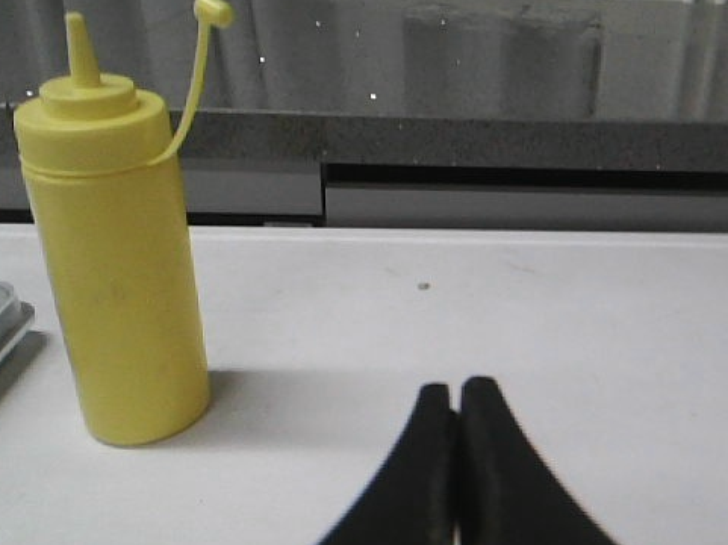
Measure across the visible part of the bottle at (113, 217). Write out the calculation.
Physical span: about 17.7 cm
Edge pixels: (99, 440), (122, 76)
Apparent span = sqrt((122 - 99)^2 + (440 - 76)^2) = 365 px
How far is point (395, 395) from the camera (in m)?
0.413
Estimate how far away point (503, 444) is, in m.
0.092
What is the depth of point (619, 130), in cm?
56.2
